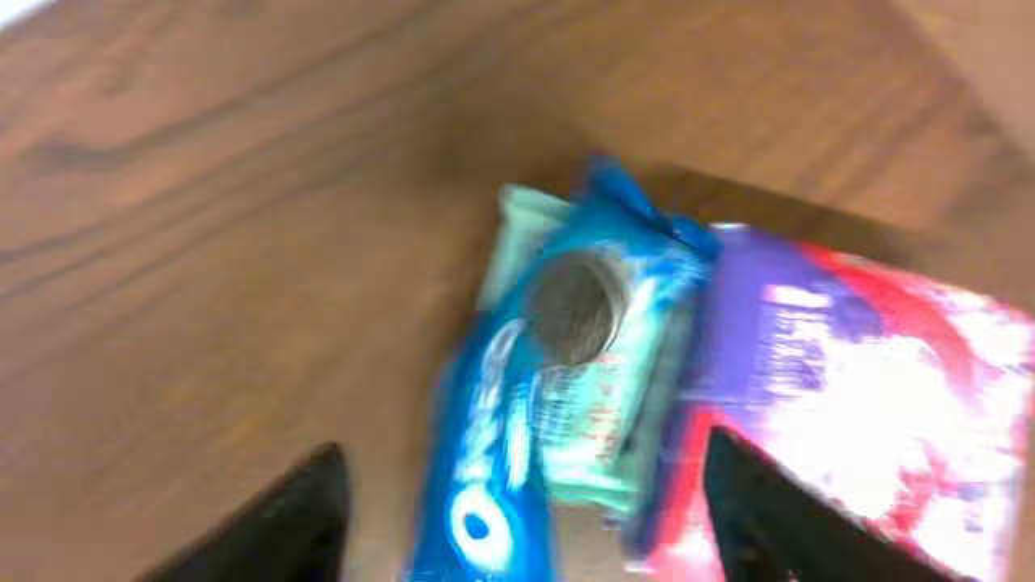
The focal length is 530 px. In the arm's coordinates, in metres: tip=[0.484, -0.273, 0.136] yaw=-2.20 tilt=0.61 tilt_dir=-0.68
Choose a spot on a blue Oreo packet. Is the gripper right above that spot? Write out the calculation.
Blue Oreo packet: at (495, 424)
Going straight down, the gripper lands at: (503, 434)
Gap right in the image ≈ -0.003 m
Gap up in the image ≈ 0.003 m
Image right, in the arm's axes = (cos(yaw), sin(yaw)) = (cos(-2.20), sin(-2.20)) = (-0.589, -0.808)
Image up, in the arm's axes = (-sin(yaw), cos(yaw)) = (0.808, -0.589)
Move = gap right * image right + gap up * image up = -0.003 * (-0.589, -0.808) + 0.003 * (0.808, -0.589) = (0.004, 0.001) m
Goal = tip + move = (0.484, -0.273) + (0.004, 0.001) = (0.488, -0.272) m
Length of the move = sqrt(0.004^2 + 0.001^2) = 0.004 m
Lined up (within 0.02 m)? 0.004 < 0.02, so yes
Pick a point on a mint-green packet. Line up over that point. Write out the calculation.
Mint-green packet: at (599, 422)
Going straight down, the gripper lands at: (503, 434)
Gap right in the image ≈ 0.036 m
Gap up in the image ≈ 0.004 m
Image right, in the arm's axes = (cos(yaw), sin(yaw)) = (cos(-2.20), sin(-2.20)) = (-0.589, -0.808)
Image up, in the arm's axes = (-sin(yaw), cos(yaw)) = (0.808, -0.589)
Move = gap right * image right + gap up * image up = 0.036 * (-0.589, -0.808) + 0.004 * (0.808, -0.589) = (-0.018, -0.031) m
Goal = tip + move = (0.484, -0.273) + (-0.018, -0.031) = (0.466, -0.304) m
Length of the move = sqrt((-0.018)^2 + (-0.031)^2) = 0.036 m
Lined up already (within 0.02 m)? 0.036 >= 0.02, so no
